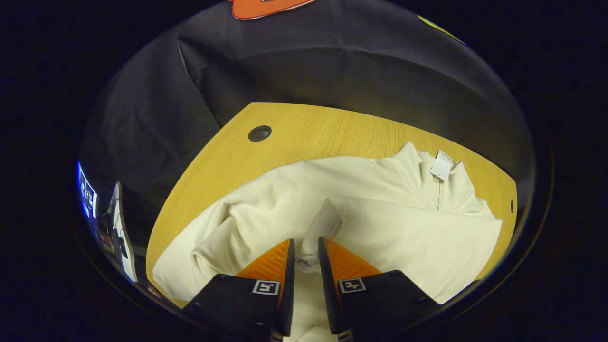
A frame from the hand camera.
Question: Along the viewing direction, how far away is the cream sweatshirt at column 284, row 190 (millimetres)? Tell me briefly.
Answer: Looking through the camera, the cream sweatshirt at column 284, row 190 is about 197 mm away.

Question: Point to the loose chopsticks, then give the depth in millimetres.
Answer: I don't see the loose chopsticks anywhere in the frame.

